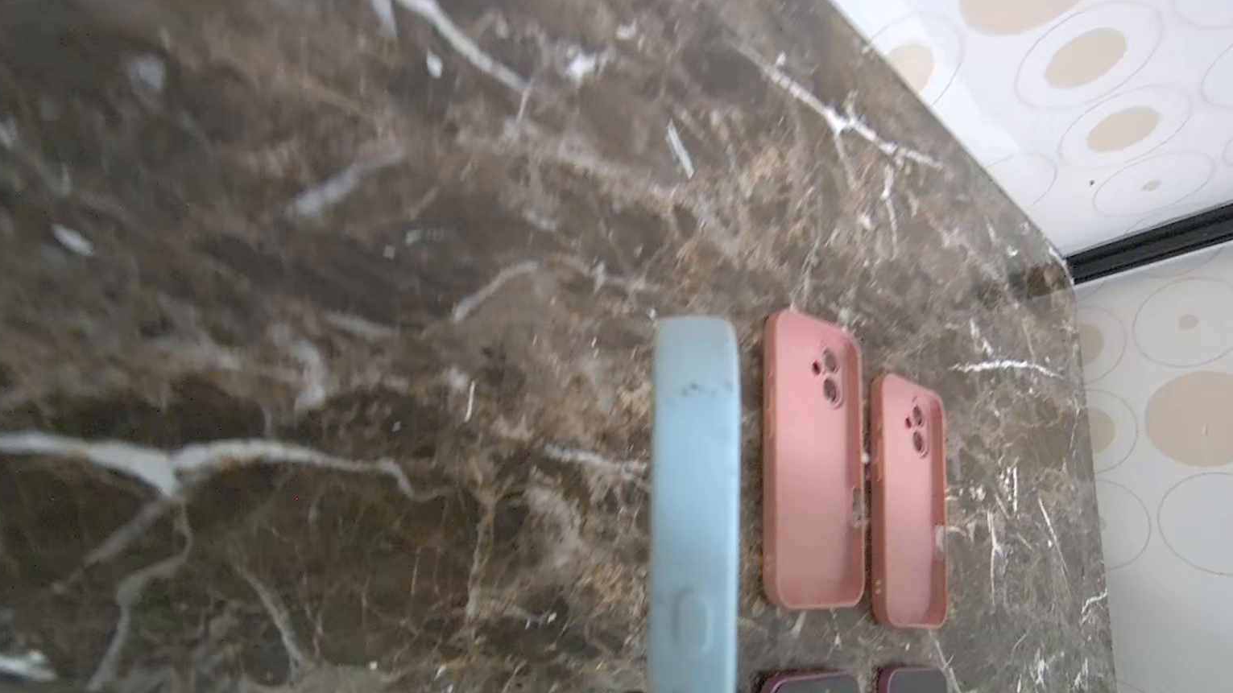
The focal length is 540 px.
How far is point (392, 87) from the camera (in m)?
0.192
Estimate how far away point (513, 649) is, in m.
0.191
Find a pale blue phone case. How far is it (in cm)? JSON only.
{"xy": [693, 566], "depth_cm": 6.6}
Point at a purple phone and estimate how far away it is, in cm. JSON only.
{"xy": [913, 690], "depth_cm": 33.0}
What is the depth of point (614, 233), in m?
0.244
